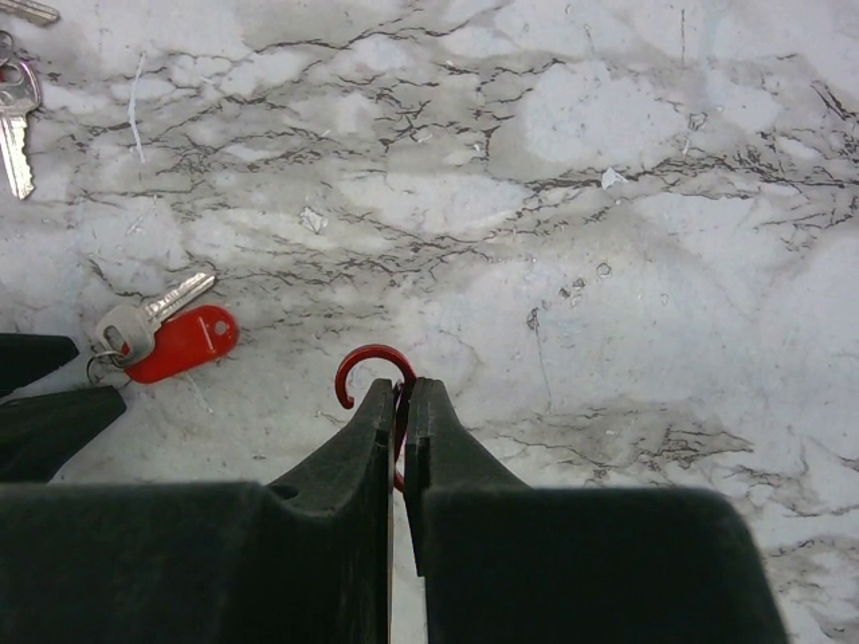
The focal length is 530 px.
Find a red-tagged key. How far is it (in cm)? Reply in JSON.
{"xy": [197, 336], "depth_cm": 21.3}
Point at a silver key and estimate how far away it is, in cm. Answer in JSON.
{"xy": [22, 90], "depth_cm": 20.6}
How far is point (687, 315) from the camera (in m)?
0.221
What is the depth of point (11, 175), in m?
0.209
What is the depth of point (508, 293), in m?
0.218
